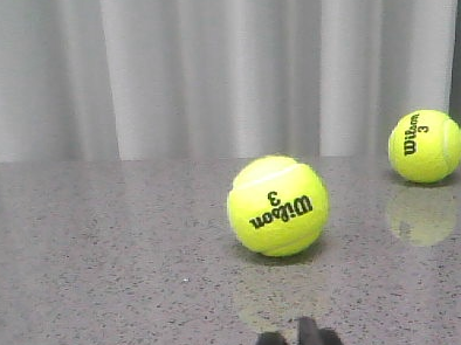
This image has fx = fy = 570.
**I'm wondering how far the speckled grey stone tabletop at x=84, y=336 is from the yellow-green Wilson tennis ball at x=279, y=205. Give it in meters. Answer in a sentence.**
In the real scene, the yellow-green Wilson tennis ball at x=279, y=205 and the speckled grey stone tabletop at x=84, y=336 are separated by 0.127 meters, point to point.

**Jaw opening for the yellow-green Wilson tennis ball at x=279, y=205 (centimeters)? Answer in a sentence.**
The yellow-green Wilson tennis ball at x=279, y=205 measures 6.3 centimeters across.

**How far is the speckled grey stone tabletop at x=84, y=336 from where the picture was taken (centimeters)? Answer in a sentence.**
The distance from the camera to the speckled grey stone tabletop at x=84, y=336 is 28.9 centimeters.

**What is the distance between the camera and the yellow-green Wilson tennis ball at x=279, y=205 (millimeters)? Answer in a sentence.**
The distance from the camera to the yellow-green Wilson tennis ball at x=279, y=205 is 338 millimeters.

